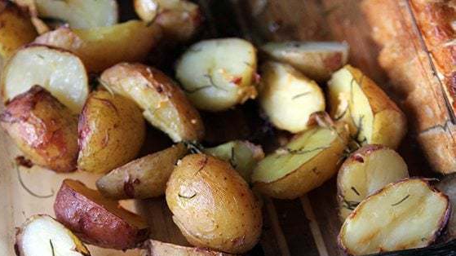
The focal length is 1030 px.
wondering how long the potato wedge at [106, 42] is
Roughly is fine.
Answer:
6 cm
